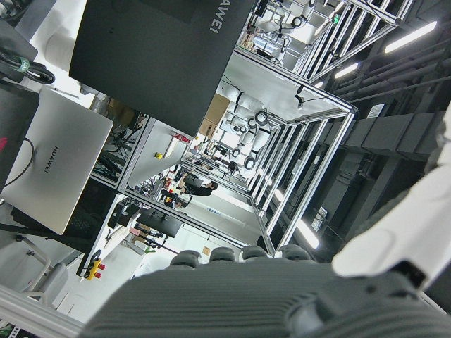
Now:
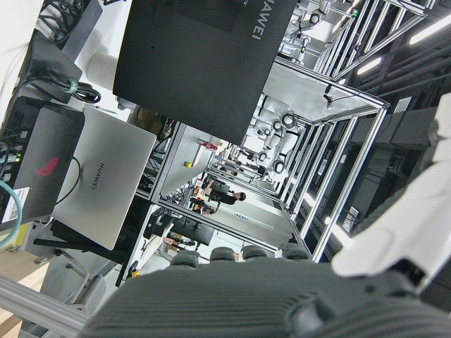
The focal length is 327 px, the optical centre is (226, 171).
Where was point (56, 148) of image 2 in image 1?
[5, 128]
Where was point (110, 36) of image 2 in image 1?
[72, 17]
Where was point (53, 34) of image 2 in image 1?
[5, 10]
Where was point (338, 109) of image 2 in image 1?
[310, 110]
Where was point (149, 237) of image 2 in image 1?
[113, 227]
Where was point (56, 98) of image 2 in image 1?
[8, 77]
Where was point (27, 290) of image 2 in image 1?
out of view
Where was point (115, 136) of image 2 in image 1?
[72, 120]
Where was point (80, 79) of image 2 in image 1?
[35, 59]
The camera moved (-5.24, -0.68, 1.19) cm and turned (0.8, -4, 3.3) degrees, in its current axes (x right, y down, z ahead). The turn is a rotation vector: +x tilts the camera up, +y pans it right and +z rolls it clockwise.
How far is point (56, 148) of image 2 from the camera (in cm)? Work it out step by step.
In image 1: (5, 128)
Lens distortion: small
Without the rotation = (5, 128) rotated by (-0.8, 4, -3.3) degrees = (35, 146)
Parallax in x = 35 - 56 = -21 px
Pixels from centre = 35 - 226 = -191 px
Depth = (focal length * move right - pixels from centre * move ahead) / parallax = (327 * (-5.24) - (-191) * 1.19) / (-21) = (-1713.48 - (-227.29)) / (-21) = -1486.19 / (-21) = 70.8 cm
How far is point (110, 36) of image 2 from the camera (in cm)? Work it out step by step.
In image 1: (72, 17)
Lens distortion: small
Without the rotation = (72, 17) rotated by (-0.8, 4, -3.3) degrees = (92, 35)
Parallax in x = 92 - 110 = -18 px
Pixels from centre = 92 - 226 = -134 px
Depth = (focal length * move right - pixels from centre * move ahead) / parallax = (327 * (-5.24) - (-134) * 1.19) / (-18) = (-1713.48 - (-159.46)) / (-18) = -1554.02 / (-18) = 86.3 cm
